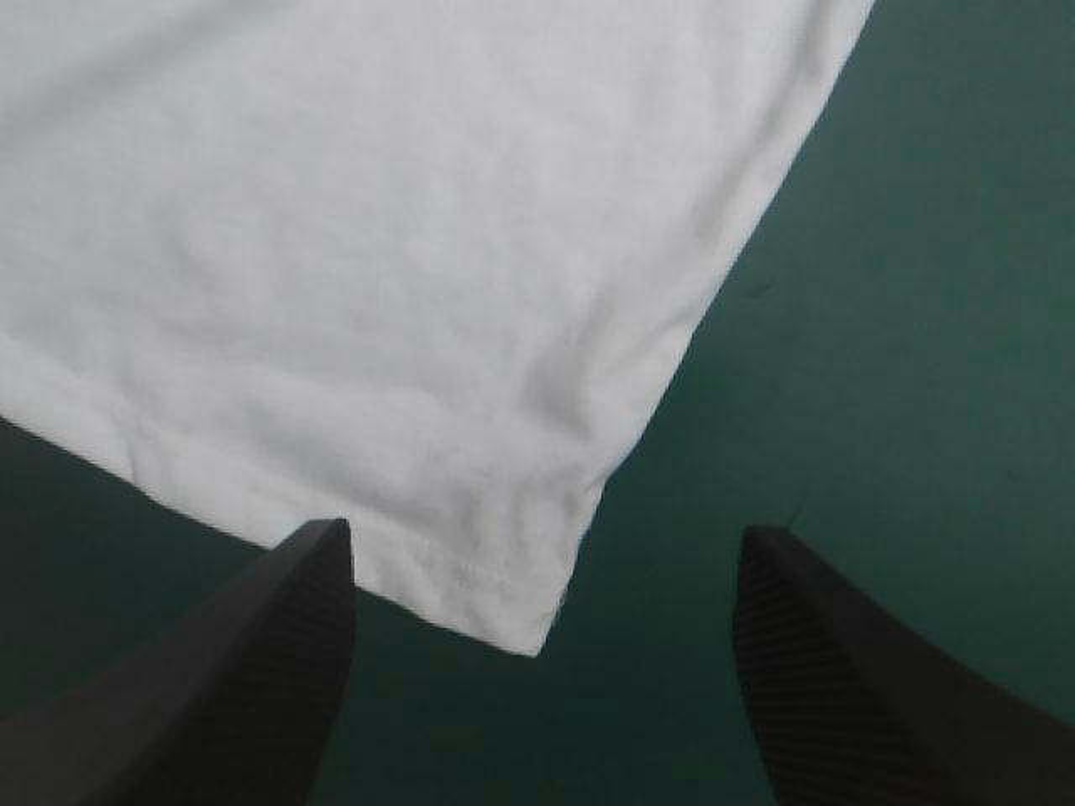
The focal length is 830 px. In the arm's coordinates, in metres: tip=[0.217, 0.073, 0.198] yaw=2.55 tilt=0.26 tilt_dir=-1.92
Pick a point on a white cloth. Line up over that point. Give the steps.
White cloth: at (378, 264)
Going straight down, the gripper lands at: (566, 430)
Offset right in the picture ≈ -0.054 m
Offset up in the picture ≈ 0.047 m
Picture right, in the arm's axes = (cos(yaw), sin(yaw)) = (cos(2.55), sin(2.55)) = (-0.830, 0.558)
Picture up, in the arm's axes = (-sin(yaw), cos(yaw)) = (-0.558, -0.830)
Move = offset right · picture right + offset up · picture up = -0.054 · (-0.830, 0.558) + 0.047 · (-0.558, -0.830) = (0.019, -0.069) m
New position = tip + move = (0.217, 0.073) + (0.019, -0.069) = (0.236, 0.004) m
Length of the move = √(0.019² + (-0.069)²) = 0.072 m
Lined up to begin with (within 0.02 m)? 0.072 ≥ 0.02, so no
